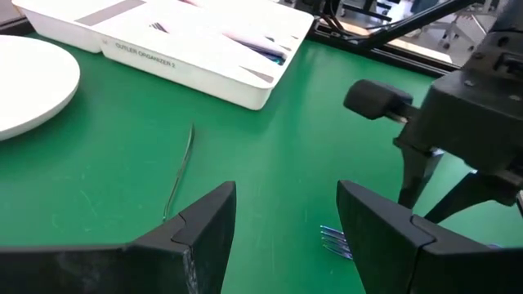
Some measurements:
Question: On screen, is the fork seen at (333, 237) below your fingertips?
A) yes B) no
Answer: A

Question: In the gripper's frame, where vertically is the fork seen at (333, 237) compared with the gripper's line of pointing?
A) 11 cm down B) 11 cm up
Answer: A

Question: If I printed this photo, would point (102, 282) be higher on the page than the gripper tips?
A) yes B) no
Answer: B

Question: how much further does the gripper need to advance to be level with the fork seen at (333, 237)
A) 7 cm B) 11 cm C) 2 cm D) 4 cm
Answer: B

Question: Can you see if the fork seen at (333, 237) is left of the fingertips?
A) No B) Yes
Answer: A

